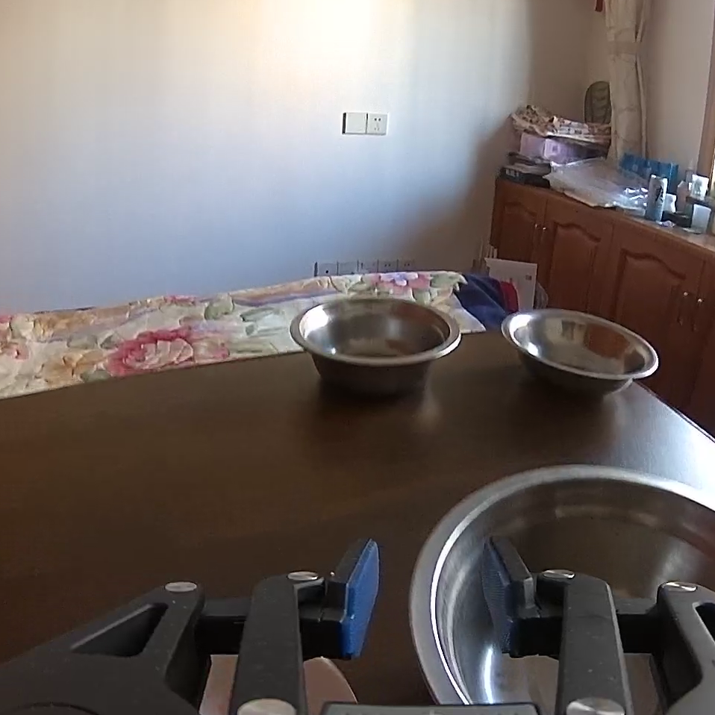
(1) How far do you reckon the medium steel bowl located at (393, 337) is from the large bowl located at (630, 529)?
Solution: My estimate is 27.2 cm.
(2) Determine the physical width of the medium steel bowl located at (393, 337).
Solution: Close to 11.3 cm.
